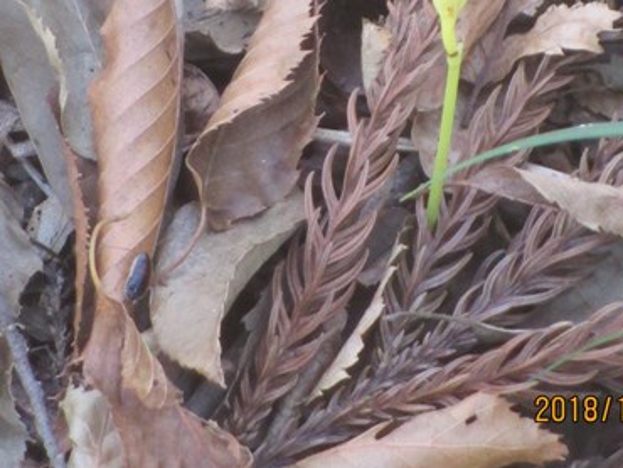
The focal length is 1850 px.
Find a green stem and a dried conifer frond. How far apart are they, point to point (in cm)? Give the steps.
Green stem: at (445, 135), depth ≈ 39.0 cm
Dried conifer frond: at (532, 359), depth ≈ 38.9 cm
Offset in the image plane ≈ 5.0 cm
Depth offset = 39.0 - 38.9 = 0.1 cm
Straight-line distance = √(offset in the image plane² + depth offset²) = √(5.0² + 0.1²) = 5.0 cm
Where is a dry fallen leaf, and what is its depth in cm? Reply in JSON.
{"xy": [137, 113], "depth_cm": 41.5}
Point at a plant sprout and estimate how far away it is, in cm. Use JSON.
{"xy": [453, 49], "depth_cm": 38.4}
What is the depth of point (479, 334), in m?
0.41
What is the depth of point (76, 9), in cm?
43.4
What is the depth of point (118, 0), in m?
0.42
